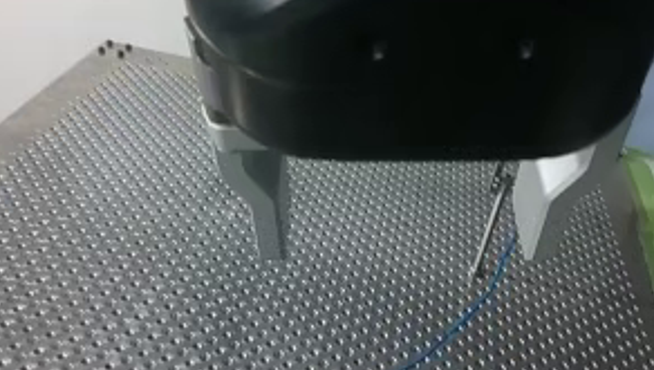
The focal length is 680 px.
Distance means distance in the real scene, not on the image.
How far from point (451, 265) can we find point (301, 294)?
0.176 meters

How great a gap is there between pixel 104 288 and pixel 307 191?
27.3 centimetres

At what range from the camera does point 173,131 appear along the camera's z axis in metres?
0.899

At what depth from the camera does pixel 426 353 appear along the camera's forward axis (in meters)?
0.600

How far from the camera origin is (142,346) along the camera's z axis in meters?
0.581

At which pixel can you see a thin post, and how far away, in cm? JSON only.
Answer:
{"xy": [491, 223], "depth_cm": 69.2}

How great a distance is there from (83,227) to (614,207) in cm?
65.2

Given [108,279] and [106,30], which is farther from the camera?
[106,30]

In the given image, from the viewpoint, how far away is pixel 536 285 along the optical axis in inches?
28.45

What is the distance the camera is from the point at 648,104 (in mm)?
1226

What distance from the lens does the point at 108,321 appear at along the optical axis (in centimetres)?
60.0

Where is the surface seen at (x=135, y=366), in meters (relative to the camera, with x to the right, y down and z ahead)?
(-0.158, 0.150, 0.561)

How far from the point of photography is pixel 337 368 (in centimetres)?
58.6

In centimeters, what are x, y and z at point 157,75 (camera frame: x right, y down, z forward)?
(-25.0, -16.2, 103.1)

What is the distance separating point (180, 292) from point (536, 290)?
369mm

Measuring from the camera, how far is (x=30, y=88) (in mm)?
1708

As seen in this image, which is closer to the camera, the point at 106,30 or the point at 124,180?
the point at 124,180

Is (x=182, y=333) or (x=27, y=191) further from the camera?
(x=27, y=191)
